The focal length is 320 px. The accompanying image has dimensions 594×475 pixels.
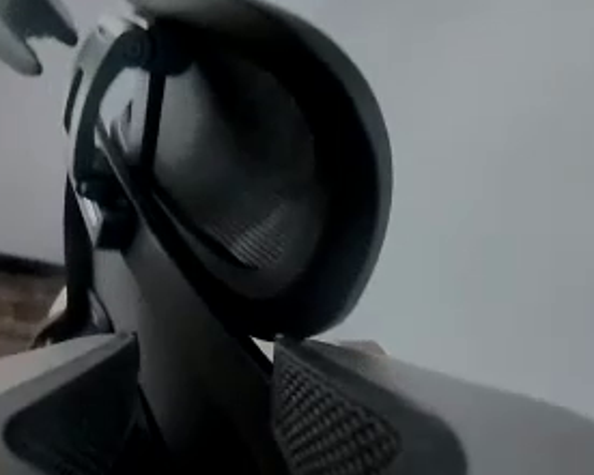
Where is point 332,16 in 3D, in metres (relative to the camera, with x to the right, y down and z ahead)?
(0.204, -0.953, 1.248)

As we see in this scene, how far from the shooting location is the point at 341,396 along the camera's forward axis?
8.0 cm

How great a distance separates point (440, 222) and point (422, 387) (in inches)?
39.81

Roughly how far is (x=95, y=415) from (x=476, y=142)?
1156 millimetres

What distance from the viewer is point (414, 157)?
1.062 metres

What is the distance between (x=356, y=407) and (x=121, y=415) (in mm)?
69

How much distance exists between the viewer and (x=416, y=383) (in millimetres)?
83

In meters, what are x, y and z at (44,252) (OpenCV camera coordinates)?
(-1.045, 0.113, 1.121)

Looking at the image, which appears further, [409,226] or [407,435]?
[409,226]

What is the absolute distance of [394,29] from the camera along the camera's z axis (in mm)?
1136

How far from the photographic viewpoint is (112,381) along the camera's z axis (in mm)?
83

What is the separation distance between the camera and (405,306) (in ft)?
3.287

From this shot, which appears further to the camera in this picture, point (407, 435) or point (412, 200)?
point (412, 200)

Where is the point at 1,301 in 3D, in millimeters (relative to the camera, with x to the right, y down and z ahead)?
(-1117, 322, 957)

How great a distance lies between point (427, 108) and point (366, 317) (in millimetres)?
706

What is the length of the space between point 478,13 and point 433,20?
0.563 feet

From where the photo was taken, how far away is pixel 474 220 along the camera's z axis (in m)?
0.967

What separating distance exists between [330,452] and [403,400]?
0.083 feet

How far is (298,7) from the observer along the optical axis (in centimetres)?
117.8

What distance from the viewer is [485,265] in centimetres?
93.7

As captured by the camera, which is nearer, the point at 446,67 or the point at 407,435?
the point at 407,435
